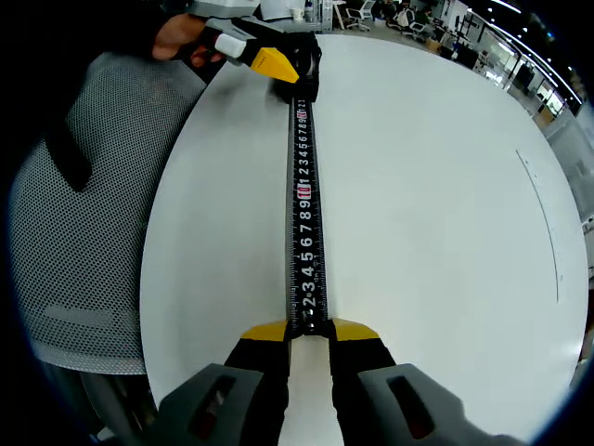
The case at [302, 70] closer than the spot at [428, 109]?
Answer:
yes
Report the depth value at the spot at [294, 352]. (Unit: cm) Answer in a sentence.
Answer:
The spot at [294, 352] sits 11.8 centimetres from the camera.
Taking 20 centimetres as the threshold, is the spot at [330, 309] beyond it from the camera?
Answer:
no
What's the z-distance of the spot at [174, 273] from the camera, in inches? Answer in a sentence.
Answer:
The distance between the lens and the spot at [174, 273] is 5.5 inches.
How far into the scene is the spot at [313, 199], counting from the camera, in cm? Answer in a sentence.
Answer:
In this image, the depth of the spot at [313, 199] is roughly 13.7 centimetres.
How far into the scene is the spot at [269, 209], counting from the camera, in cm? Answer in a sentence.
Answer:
The z-distance from the camera to the spot at [269, 209] is 15.7 centimetres.
